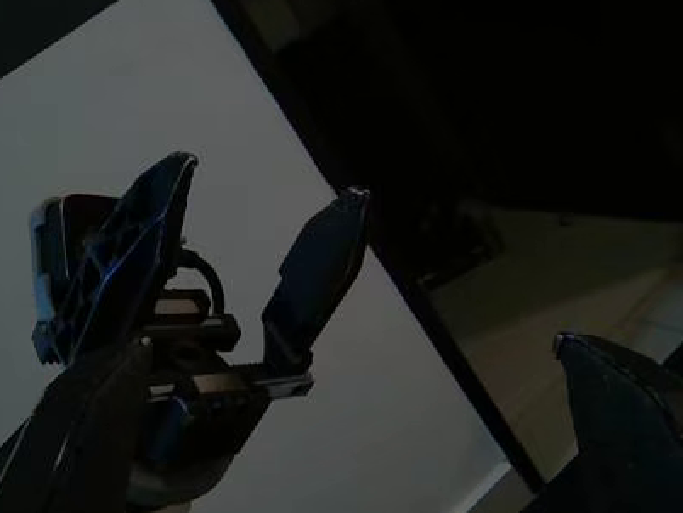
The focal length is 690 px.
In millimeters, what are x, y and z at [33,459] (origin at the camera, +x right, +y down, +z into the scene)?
(-33, 22, 72)

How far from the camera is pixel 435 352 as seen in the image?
1.104m

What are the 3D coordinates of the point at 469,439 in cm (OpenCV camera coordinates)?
(21.3, 30.5, 115.7)

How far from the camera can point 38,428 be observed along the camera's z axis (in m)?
0.077

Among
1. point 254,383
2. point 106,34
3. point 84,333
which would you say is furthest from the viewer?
point 106,34

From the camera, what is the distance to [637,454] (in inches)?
3.42

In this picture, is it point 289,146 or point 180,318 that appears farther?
point 289,146

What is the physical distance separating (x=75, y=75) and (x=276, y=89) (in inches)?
10.53

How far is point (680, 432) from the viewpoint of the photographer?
0.080 m

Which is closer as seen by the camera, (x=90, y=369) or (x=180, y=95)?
(x=90, y=369)

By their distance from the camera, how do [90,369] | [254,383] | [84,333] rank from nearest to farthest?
[90,369] → [84,333] → [254,383]

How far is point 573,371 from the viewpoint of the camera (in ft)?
0.354

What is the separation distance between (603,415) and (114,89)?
867 mm

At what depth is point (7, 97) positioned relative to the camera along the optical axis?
2.654 feet

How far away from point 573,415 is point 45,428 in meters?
0.077

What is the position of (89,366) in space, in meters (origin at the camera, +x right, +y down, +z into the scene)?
(-0.034, 0.015, 0.091)

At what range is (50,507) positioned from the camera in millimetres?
69

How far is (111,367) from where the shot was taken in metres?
0.090

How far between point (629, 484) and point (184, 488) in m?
0.176

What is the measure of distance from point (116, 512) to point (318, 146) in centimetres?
92.0

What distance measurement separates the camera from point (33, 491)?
0.226 feet

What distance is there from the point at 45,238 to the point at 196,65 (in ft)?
2.428
